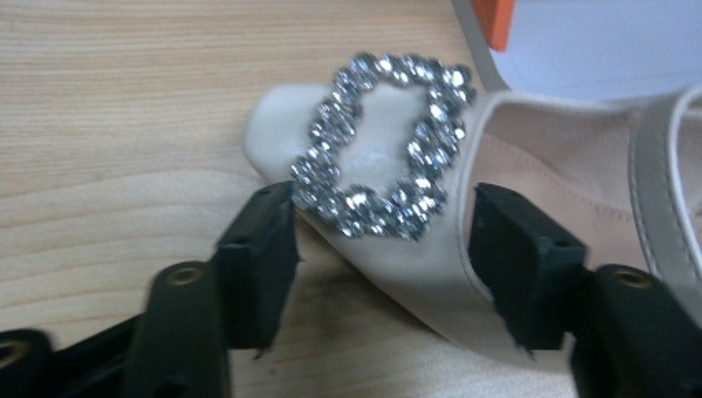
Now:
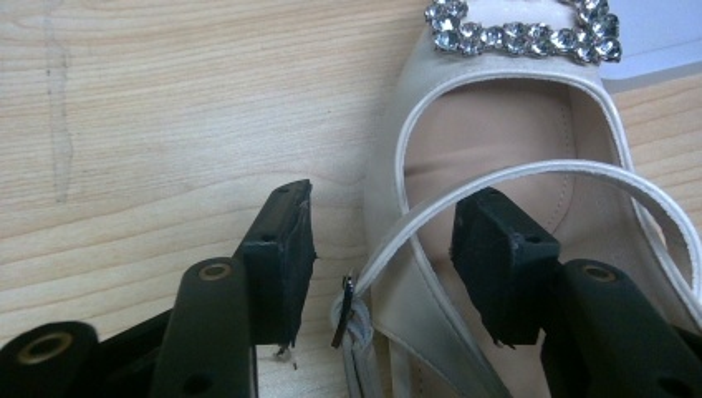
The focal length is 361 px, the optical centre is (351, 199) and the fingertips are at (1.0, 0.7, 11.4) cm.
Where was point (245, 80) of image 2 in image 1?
[183, 74]
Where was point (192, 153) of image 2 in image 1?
[111, 141]
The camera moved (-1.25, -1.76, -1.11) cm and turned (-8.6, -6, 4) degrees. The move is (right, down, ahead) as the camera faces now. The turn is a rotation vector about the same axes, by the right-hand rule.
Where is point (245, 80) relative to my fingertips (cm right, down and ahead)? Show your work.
Match in image 1: (183, 74)
Lens distortion: small
Corrected for the turn = (183, 74) rotated by (8.6, 6, -4) degrees = (208, 28)
Disparity in y = 28 − 80 = -52 px
Pixels from centre = 28 − 199 = -171 px
Depth = (focal length × move down − pixels from centre × move ahead) ÷ disparity = (361 × (-1.76) − (-171) × (-1.11)) ÷ (-52) = (-635.36 − 189.81) ÷ (-52) = -825.17 ÷ (-52) = 15.9 cm
Right of the camera = (x − centre x) × depth ÷ focal length = (245 − 351) × 15.9 ÷ 361 = -4.7 cm
Down from the camera = (y − centre y) × depth ÷ focal length = (80 − 199) × 15.9 ÷ 361 = -5.2 cm
From the fingertips = (right, down, depth) − fingertips = (-4.7, -5.2, 15.9) − (1.0, 0.7, 11.4) = (-5.7, -5.9, 4.5) cm
Between the fingers? no
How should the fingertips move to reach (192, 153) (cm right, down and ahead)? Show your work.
Match in image 1: (111, 141)
Lens distortion: small
Corrected for the turn = (111, 141) rotated by (8.6, 6, -4) degrees = (151, 104)
Disparity in y = 104 − 153 = -49 px
Pixels from centre = 104 − 199 = -95 px
Depth = (focal length × move down − pixels from centre × move ahead) ÷ disparity = (361 × (-1.76) − (-95) × (-1.11)) ÷ (-49) = (-635.36 − 105.45) ÷ (-49) = -740.81 ÷ (-49) = 15.1 cm
Right of the camera = (x − centre x) × depth ÷ focal length = (192 − 351) × 15.1 ÷ 361 = -6.7 cm
Down from the camera = (y − centre y) × depth ÷ focal length = (153 − 199) × 15.1 ÷ 361 = -1.9 cm
From the fingertips = (right, down, depth) − fingertips = (-6.7, -1.9, 15.1) − (1.0, 0.7, 11.4) = (-7.7, -2.6, 3.7) cm
Between the fingers? no
